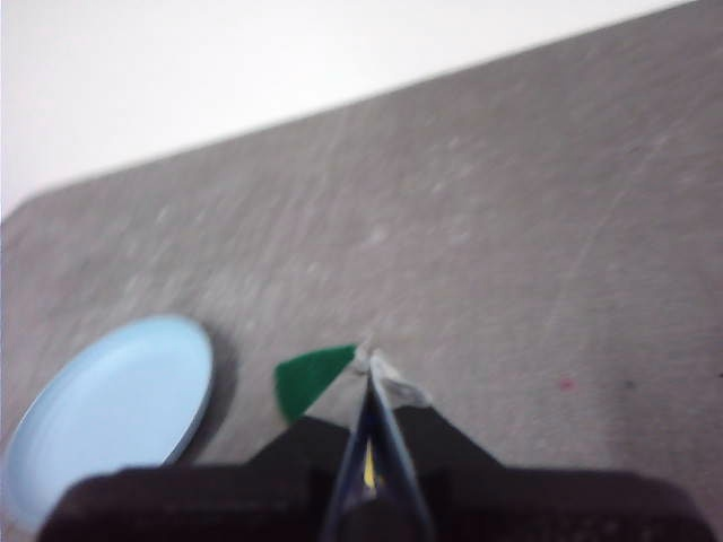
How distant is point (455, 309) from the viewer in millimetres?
416

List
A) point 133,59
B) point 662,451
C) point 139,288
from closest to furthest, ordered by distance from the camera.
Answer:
point 662,451 → point 139,288 → point 133,59

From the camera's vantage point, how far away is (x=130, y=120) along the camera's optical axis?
859mm

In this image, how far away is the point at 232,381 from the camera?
452mm

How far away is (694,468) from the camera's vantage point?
10.96 inches

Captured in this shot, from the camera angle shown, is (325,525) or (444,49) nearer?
(325,525)

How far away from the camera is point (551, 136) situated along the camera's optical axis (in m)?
0.53

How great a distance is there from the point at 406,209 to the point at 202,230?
0.930 ft

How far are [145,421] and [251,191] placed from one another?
0.34 metres

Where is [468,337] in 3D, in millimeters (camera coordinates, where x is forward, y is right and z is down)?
(392, 75, 52)

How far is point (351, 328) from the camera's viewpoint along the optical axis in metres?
0.44

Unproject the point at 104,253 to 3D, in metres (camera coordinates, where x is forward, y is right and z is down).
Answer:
(0.712, -0.370, -0.022)

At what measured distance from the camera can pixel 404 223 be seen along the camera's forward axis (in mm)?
518

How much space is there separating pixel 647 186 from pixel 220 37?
1.982 feet

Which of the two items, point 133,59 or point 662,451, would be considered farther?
point 133,59

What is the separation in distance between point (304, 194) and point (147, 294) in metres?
0.22

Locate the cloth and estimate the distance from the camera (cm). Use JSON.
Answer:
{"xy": [307, 379], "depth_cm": 37.1}

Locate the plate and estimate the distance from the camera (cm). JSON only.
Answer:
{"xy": [107, 412], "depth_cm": 46.9}

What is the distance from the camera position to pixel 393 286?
46.1 cm
